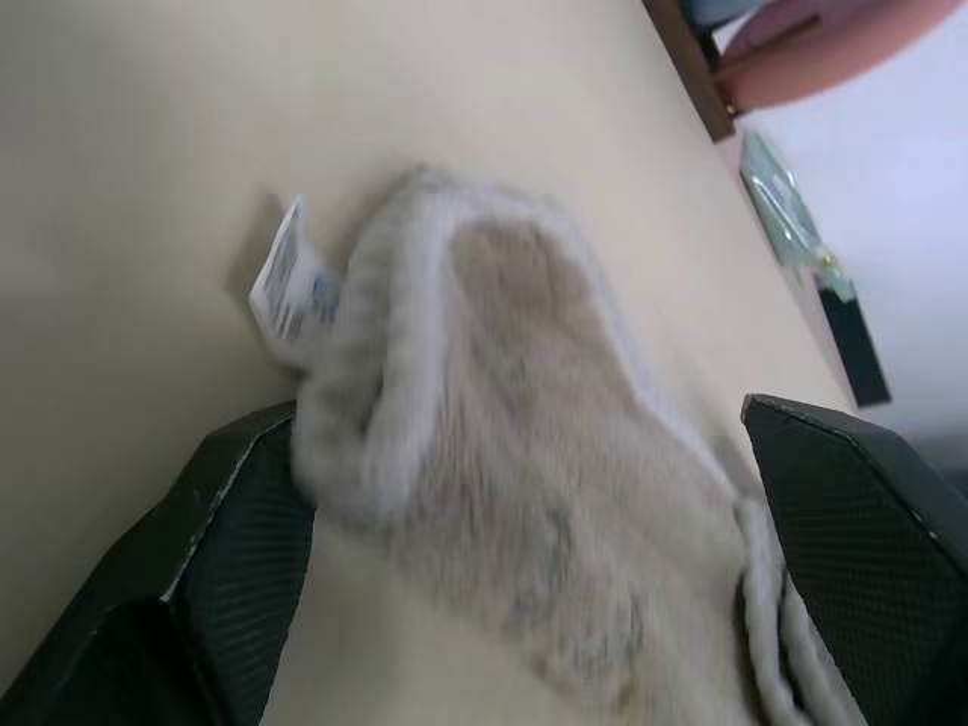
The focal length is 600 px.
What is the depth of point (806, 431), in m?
0.083
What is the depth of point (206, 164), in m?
0.093
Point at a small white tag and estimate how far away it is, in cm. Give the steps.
Pixel: (289, 282)
Edges: (262, 266), (337, 299)
Apparent span = √((337 - 262)² + (299 - 266)²) = 82 px
Actual span ≈ 1.2 cm
Depth = focal length × actual span / apparent span = 600 × 1.2 / 82 = 8.8 cm
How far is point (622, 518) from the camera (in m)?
0.137
